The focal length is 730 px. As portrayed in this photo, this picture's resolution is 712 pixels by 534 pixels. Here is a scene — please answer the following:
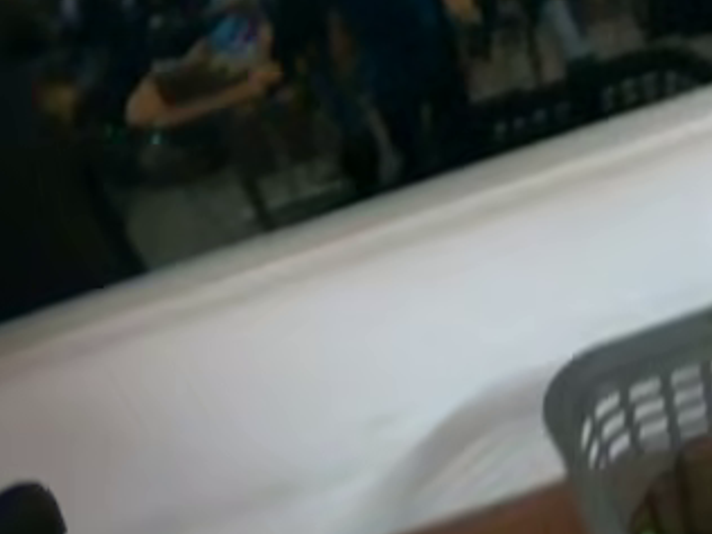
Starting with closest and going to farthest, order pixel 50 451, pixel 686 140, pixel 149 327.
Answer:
pixel 686 140 → pixel 149 327 → pixel 50 451

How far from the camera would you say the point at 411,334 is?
2.328 ft

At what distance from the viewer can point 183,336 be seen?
69.6 centimetres

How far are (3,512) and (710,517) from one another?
0.710m

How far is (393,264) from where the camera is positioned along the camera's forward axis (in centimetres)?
67.1

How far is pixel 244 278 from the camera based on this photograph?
68.4cm

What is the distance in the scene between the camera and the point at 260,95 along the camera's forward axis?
654 millimetres

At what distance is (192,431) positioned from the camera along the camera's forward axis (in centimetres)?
74.9

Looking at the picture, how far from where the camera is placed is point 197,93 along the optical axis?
0.651 m

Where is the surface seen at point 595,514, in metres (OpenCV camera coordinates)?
(0.157, 0.163, 0.462)

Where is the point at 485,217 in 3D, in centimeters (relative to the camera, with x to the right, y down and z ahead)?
(11.8, -4.5, 65.3)

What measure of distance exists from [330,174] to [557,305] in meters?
0.254

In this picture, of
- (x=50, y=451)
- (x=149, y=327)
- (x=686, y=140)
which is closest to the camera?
(x=686, y=140)

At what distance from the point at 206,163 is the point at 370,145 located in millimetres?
147

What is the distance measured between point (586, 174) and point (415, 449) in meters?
0.344

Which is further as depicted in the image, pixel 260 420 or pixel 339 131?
pixel 260 420

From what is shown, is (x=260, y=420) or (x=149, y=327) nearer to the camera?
(x=149, y=327)

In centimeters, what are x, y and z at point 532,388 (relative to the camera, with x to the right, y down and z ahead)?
(18.6, 12.8, 75.2)

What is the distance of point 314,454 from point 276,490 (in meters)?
0.062

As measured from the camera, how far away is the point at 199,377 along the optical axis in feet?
2.354

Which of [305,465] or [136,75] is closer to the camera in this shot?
[136,75]

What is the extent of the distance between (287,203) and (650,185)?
0.338 m

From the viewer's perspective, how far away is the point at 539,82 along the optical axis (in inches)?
25.74
